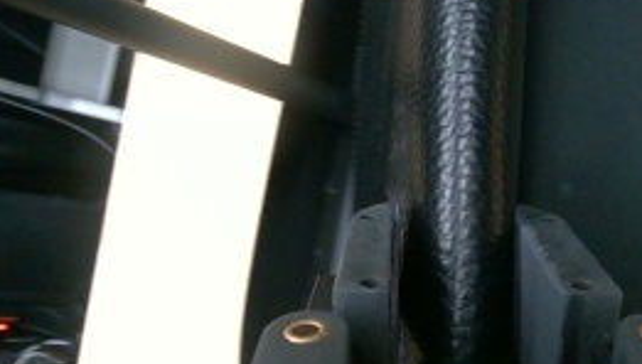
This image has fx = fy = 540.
quick q: the spot at (x=463, y=202) farther from cam than the spot at (x=107, y=50)? Answer: no
does the spot at (x=40, y=343) sit further than 1900 mm away from the lens Answer: no
How far does the spot at (x=623, y=161) lie from the point of view of this shot? Answer: about 131 mm
Camera-to-spot at (x=436, y=75) range? Answer: about 117 mm
Please estimate how far the spot at (x=463, y=202) lies from the spot at (x=40, y=343). Answer: about 1690 mm
How far does the spot at (x=166, y=151) lie from the point of view of this shot? Answer: about 325 mm
